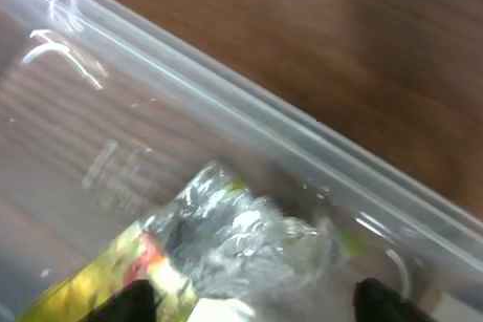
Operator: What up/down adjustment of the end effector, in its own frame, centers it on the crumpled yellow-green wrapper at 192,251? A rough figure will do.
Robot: Down: 5 centimeters.
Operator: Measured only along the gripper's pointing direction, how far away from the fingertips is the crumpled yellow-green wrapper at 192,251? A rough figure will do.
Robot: 9 centimeters.
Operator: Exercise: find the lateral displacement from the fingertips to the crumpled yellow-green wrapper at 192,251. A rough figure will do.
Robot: Left: 3 centimeters.
